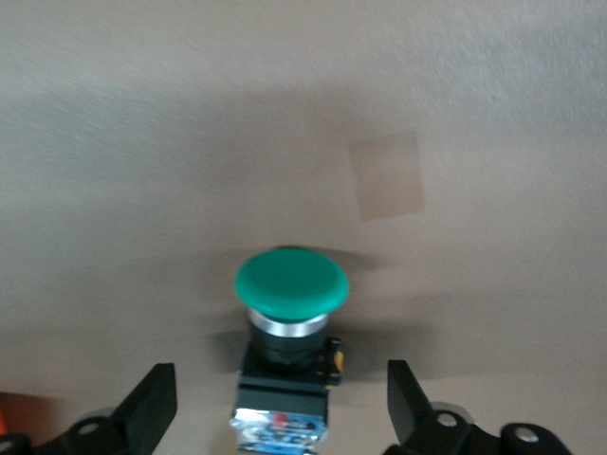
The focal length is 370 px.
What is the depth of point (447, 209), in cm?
13.5
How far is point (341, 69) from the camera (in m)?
0.12
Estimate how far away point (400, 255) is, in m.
0.14
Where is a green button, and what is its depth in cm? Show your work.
Pixel: (287, 283)
Edges: (235, 284), (347, 284)
Size in pixels = 347 − 235 = 112 px
Physical size ≈ 3.8 cm
Distance from the camera = focal length × physical size / size in pixels = 370 × 3.8 / 112 = 12.6 cm
